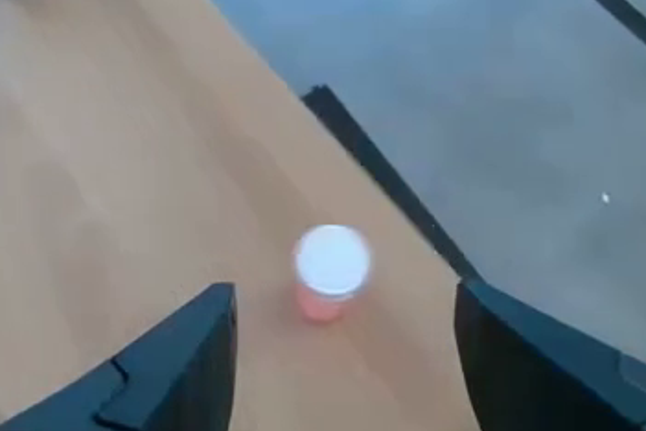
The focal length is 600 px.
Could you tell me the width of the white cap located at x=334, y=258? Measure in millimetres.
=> 27 millimetres
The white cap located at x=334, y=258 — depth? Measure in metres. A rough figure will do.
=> 0.21 metres
